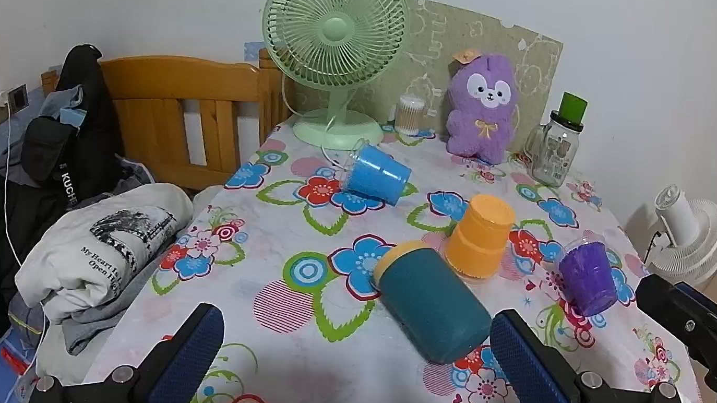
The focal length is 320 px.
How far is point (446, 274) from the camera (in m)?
0.271
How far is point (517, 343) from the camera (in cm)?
8.5
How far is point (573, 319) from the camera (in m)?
0.295
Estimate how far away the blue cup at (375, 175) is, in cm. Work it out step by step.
Actual size ≈ 6.2 cm
Opposite edges: (369, 196), (383, 152)
Size in the image = √((383 − 369)² + (196 − 152)²) = 46 px
Depth = focal length × actual size ÷ size in the image = 320 × 6.2 ÷ 46 = 43.1 cm
